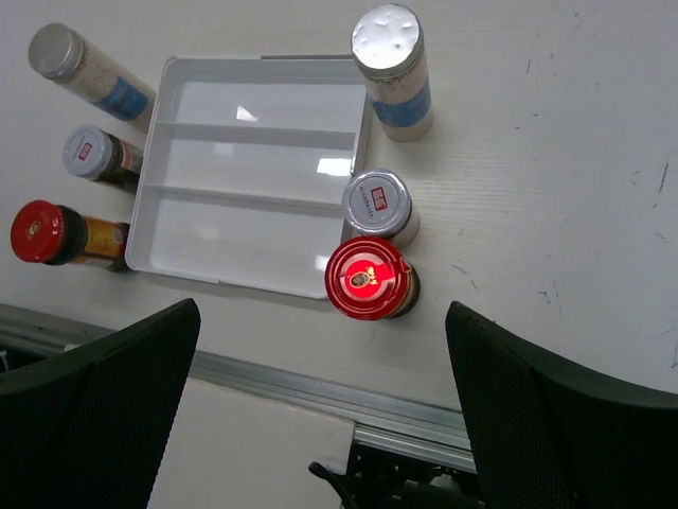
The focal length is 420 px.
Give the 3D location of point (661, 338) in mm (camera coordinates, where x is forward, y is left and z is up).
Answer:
(376, -296, -71)

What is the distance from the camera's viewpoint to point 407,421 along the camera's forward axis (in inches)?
17.26

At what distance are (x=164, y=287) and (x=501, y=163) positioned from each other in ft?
1.409

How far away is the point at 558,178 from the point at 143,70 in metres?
0.557

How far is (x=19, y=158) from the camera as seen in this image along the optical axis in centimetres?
62.9

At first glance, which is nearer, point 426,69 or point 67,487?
point 67,487

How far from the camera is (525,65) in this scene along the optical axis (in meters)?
0.439

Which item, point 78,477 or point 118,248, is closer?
point 78,477

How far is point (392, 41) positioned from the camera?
12.99 inches

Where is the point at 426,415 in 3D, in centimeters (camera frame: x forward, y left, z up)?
(43.3, -9.1, -16.1)

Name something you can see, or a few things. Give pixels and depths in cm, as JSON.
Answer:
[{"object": "tray", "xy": [255, 171], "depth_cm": 50.9}]

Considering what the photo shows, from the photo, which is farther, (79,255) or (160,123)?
(160,123)

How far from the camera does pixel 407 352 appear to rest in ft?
1.441

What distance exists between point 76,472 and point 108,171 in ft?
1.562

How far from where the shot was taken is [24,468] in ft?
0.227

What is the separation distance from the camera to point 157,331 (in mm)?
116

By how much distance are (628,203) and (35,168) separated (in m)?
0.775

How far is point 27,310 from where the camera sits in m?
0.594
